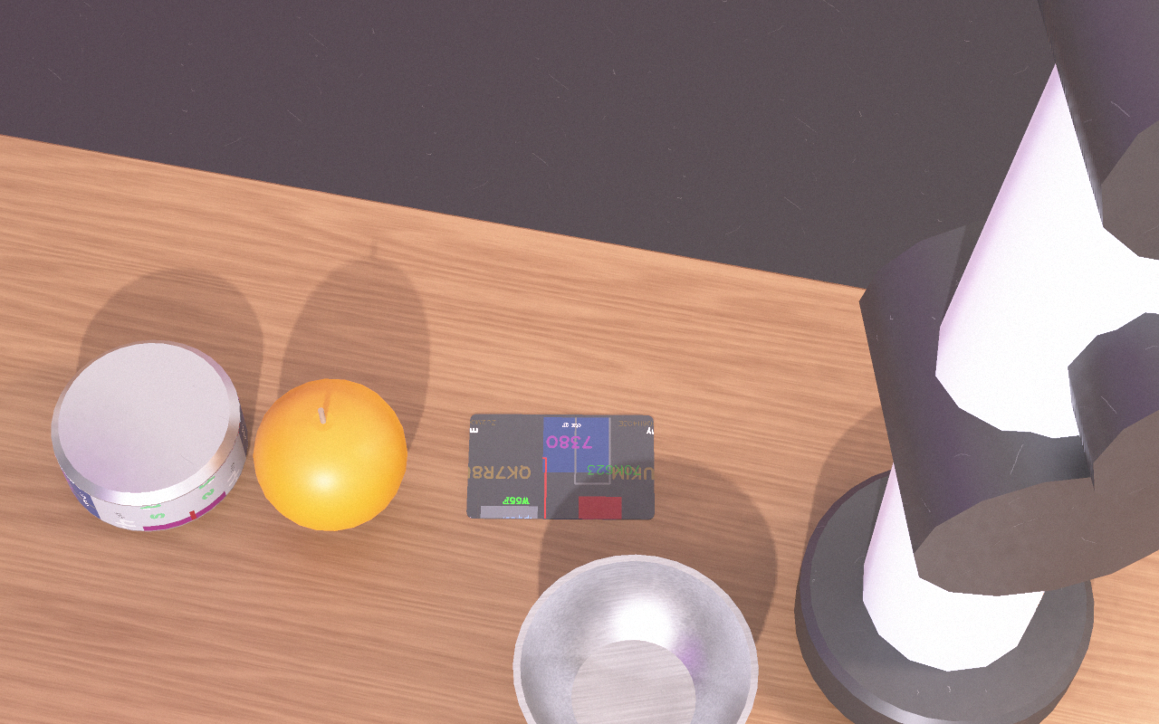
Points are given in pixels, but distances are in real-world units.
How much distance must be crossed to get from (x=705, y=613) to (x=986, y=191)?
1021 mm

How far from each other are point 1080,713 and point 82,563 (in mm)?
448

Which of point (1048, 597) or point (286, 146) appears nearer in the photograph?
point (1048, 597)

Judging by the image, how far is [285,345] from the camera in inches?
39.40

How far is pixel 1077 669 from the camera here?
885 mm

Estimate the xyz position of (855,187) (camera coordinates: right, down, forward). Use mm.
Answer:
(243, -154, 1846)

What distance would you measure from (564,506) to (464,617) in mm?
70

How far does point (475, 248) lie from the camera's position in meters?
1.028

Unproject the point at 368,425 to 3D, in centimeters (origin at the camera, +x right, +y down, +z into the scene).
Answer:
(-9.2, 2.8, 91.3)

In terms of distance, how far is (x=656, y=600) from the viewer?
0.914 meters

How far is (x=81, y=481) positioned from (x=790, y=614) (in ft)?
1.051

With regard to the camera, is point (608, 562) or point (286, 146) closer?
point (608, 562)

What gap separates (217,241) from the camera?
3.380 ft

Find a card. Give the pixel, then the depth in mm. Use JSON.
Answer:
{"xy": [560, 467], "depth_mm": 967}

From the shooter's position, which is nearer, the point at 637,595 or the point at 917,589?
the point at 917,589

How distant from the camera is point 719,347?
100.0 cm

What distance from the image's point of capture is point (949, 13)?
6.378 feet

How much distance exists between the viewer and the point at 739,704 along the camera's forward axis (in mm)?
880
